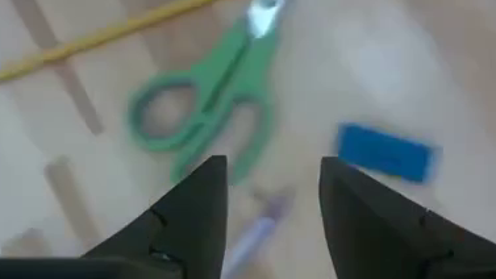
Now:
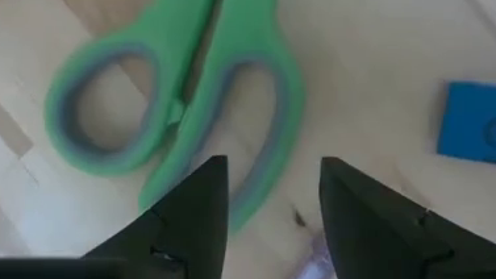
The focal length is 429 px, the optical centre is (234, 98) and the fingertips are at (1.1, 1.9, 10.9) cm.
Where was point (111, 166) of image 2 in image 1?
[156, 144]
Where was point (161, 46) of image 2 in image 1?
[200, 83]
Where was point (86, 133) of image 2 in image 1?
[144, 125]
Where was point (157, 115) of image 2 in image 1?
[189, 119]
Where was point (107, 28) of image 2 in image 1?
[170, 70]
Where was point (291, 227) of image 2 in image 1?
[253, 198]
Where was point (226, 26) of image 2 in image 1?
[238, 78]
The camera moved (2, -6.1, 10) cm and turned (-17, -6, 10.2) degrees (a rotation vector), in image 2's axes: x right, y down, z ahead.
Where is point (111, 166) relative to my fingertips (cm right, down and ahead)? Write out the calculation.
Same point in image 1: (156, 144)
Lens distortion: small
Without the rotation = (156, 144) rotated by (17, 6, -10.2) degrees = (199, 26)
Disparity in y = 26 - 166 = -140 px
Pixels from centre = 26 - 98 = -72 px
Depth = (focal length · move down - pixels from centre · move ahead) / disparity = (429 · (-6.1) - (-72) · 10) / (-140) = (-2616.9 - (-720)) / (-140) = -1896.9 / (-140) = 13.5 cm
Right of the camera = (x - centre x) · depth / focal length = (111 - 234) · 13.5 / 429 = -3.9 cm
Down from the camera = (y - centre y) · depth / focal length = (166 - 98) · 13.5 / 429 = 2.1 cm
From the fingertips = (right, down, depth) - fingertips = (-3.9, 2.1, 13.5) - (1.1, 1.9, 10.9) = (-5.0, 0.2, 2.6) cm
Would the fingertips close on that exact spot? no
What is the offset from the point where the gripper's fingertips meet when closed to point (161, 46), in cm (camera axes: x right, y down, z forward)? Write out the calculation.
Same point in image 1: (200, 83)
Lens distortion: small
Without the rotation = (200, 83) rotated by (17, 6, -10.2) degrees = (230, -46)
Disparity in y = -46 - 46 = -92 px
Pixels from centre = -46 - 98 = -144 px
Depth = (focal length · move down - pixels from centre · move ahead) / disparity = (429 · (-6.1) - (-144) · 10) / (-92) = (-2616.9 - (-1440)) / (-92) = -1176.9 / (-92) = 12.8 cm
Right of the camera = (x - centre x) · depth / focal length = (161 - 234) · 12.8 / 429 = -2.2 cm
Down from the camera = (y - centre y) · depth / focal length = (46 - 98) · 12.8 / 429 = -1.6 cm
From the fingertips = (right, down, depth) - fingertips = (-2.2, -1.6, 12.8) - (1.1, 1.9, 10.9) = (-3.3, -3.5, 1.9) cm
Would the fingertips close on that exact spot? no
